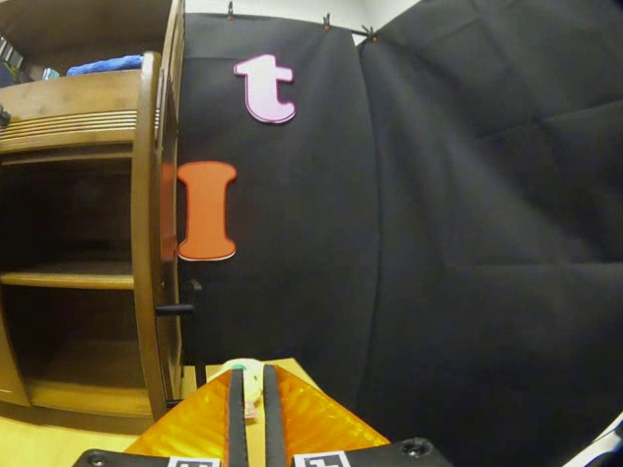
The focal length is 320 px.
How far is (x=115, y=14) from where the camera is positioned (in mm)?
525

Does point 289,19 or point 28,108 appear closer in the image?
point 28,108

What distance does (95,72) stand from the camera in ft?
1.321

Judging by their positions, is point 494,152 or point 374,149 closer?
point 494,152

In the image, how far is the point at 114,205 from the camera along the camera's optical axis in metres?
0.712

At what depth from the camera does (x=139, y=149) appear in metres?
0.338

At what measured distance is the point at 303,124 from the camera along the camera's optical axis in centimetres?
98.4

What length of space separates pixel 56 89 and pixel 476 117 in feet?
3.329

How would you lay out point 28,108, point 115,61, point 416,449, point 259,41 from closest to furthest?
point 416,449 < point 28,108 < point 115,61 < point 259,41

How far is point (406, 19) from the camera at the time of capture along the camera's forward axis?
0.932 meters

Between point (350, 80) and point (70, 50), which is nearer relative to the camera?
point (70, 50)

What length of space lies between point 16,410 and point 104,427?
0.256 meters

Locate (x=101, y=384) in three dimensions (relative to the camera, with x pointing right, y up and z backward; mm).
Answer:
(-455, -402, -522)

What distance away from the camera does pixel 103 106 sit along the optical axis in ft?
1.258

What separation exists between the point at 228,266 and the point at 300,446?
0.855 metres

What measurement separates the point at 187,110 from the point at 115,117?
49.9 cm

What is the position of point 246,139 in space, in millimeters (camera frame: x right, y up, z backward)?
(-188, 328, -911)

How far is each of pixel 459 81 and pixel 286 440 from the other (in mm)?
1063

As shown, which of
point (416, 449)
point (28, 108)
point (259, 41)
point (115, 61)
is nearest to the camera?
point (416, 449)

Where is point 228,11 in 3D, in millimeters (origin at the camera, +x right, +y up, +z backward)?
(-260, 994, -920)

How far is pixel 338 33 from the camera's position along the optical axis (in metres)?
1.075

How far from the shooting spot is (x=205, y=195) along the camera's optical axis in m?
0.849

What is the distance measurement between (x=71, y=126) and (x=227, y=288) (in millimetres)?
671
